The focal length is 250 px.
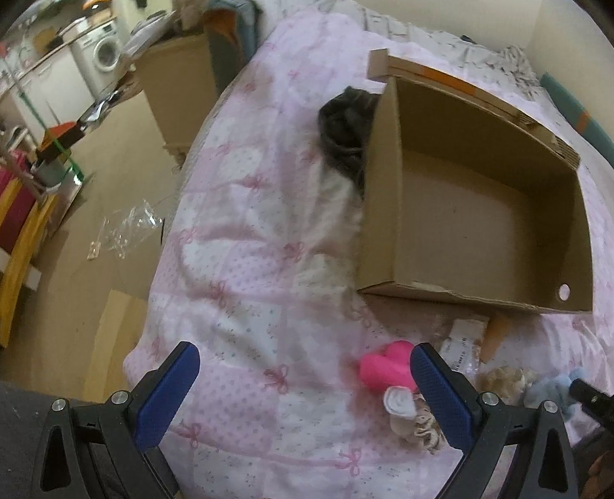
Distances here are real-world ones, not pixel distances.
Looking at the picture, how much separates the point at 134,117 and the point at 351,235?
1834 millimetres

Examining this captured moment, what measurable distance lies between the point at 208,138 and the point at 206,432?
0.36 m

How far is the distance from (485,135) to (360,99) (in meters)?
0.15

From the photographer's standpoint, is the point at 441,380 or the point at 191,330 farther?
the point at 191,330

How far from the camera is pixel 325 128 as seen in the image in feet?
0.96

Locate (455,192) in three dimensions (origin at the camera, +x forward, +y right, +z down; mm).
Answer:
(266, 179, -73)

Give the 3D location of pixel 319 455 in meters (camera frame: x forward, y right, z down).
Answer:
(0.146, 0.010, 0.155)

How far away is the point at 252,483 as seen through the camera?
0.13 meters

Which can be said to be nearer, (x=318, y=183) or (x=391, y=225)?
(x=391, y=225)

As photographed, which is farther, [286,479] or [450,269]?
[450,269]

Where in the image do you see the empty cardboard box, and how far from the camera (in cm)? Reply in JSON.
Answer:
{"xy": [473, 220], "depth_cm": 25.8}

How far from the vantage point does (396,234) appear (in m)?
0.15

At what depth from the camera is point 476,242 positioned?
25.1 cm

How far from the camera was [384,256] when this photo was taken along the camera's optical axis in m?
0.16

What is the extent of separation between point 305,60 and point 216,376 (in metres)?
0.52

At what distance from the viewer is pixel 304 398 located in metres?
0.17

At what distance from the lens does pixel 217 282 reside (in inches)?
8.49

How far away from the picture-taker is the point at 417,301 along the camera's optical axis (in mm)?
219
